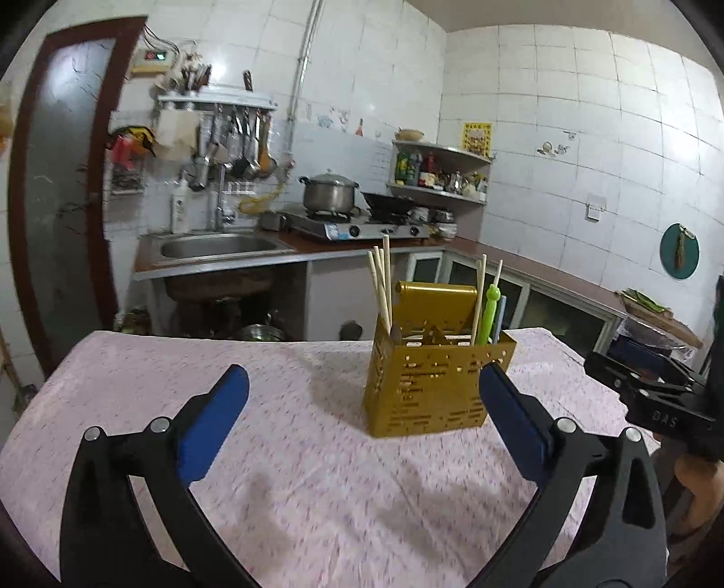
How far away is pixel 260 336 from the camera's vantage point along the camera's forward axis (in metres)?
1.167

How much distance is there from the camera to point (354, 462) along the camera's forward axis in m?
0.255

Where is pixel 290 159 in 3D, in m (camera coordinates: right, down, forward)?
(-0.364, -0.677, 1.272)

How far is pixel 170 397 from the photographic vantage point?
10.91 inches

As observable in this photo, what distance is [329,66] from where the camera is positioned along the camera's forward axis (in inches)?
48.15

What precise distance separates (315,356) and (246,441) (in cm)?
18.8

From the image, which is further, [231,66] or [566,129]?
[566,129]

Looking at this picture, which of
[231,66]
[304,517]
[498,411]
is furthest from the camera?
[231,66]

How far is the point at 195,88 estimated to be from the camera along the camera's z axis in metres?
0.801

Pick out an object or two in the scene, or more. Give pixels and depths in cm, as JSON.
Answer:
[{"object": "gold perforated utensil holder", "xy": [430, 384], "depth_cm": 27.3}, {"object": "pink tablecloth", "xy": [295, 453], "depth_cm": 25.2}, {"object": "green utensil", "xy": [489, 312], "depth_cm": 32.4}, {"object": "sink", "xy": [217, 248], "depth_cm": 103.8}, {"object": "pot", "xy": [329, 192], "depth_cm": 115.7}]

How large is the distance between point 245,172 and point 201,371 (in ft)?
3.404

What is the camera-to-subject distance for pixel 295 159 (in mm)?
1354

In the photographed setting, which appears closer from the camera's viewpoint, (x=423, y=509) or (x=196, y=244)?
(x=423, y=509)

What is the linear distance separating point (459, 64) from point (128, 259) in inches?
106.07

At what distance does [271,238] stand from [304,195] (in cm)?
26.0

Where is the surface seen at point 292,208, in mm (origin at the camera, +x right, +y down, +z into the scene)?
(-367, -454, 1410)

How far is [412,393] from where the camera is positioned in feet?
0.897

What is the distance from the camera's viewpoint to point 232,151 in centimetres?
104.6
